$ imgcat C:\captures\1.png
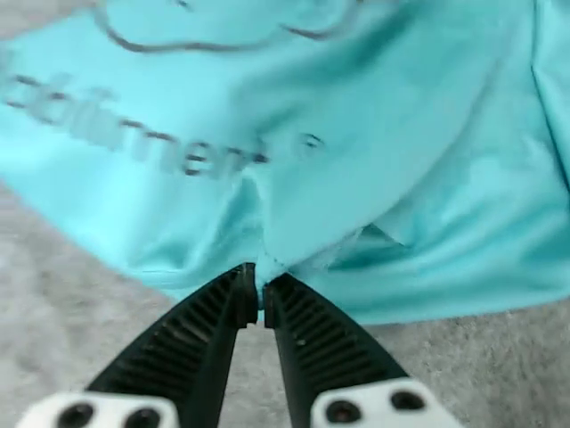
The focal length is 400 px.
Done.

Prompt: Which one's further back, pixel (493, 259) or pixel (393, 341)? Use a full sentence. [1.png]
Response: In terms of distance to the camera, between pixel (493, 259) and pixel (393, 341) the larger belongs to pixel (393, 341).

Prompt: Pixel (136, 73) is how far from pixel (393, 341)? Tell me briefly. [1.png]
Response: The distance separating pixel (393, 341) and pixel (136, 73) is roughly 176mm.

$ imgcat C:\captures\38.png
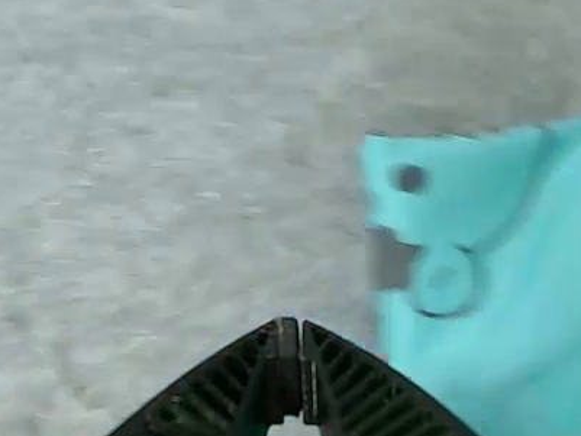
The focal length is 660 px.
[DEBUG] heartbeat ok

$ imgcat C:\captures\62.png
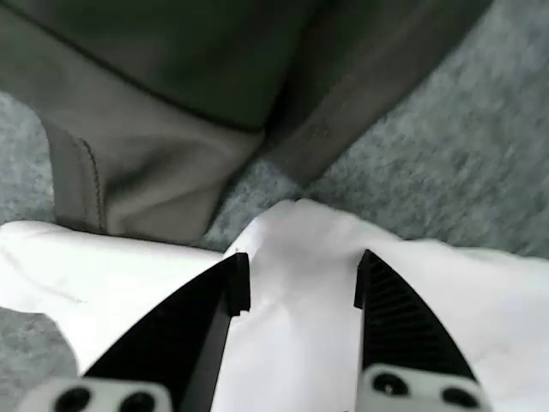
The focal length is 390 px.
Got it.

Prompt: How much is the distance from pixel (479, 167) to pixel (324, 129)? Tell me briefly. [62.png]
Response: The real-world distance between pixel (479, 167) and pixel (324, 129) is approximately 59mm.

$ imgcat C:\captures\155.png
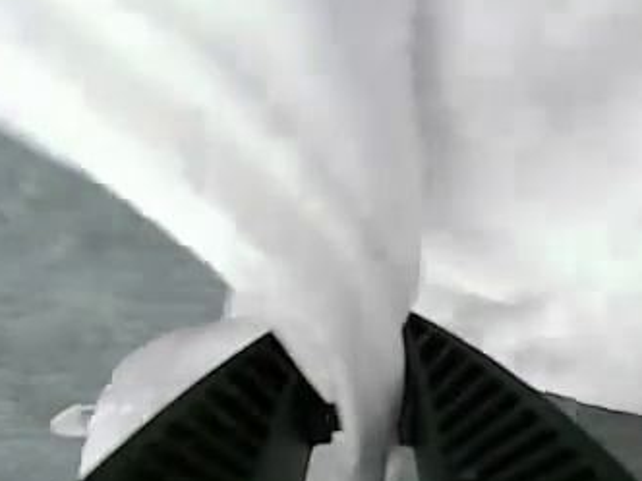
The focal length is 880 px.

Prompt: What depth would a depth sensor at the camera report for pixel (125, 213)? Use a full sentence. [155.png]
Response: From where the picture was taken, pixel (125, 213) is about 218mm away.

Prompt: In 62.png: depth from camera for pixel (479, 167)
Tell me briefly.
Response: The distance from the camera to pixel (479, 167) is 141mm.

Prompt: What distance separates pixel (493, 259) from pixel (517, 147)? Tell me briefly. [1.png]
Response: The 3D distance between pixel (493, 259) and pixel (517, 147) comes to 51mm.

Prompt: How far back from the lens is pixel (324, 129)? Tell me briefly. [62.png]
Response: Pixel (324, 129) appears at a camera distance of 133mm.

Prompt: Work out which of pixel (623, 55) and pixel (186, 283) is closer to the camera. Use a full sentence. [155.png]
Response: Of pixel (623, 55) and pixel (186, 283), the lower depth value goes to pixel (623, 55).

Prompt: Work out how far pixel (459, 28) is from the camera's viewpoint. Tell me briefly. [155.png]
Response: The z-distance from the camera to pixel (459, 28) is 183mm.

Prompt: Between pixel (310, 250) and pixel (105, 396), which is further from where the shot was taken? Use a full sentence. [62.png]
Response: Looking at pixel (105, 396) and pixel (310, 250), the one further back is pixel (310, 250).

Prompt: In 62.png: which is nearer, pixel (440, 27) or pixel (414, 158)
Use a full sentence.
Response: Of pixel (440, 27) and pixel (414, 158), nearest the camera position is pixel (440, 27).

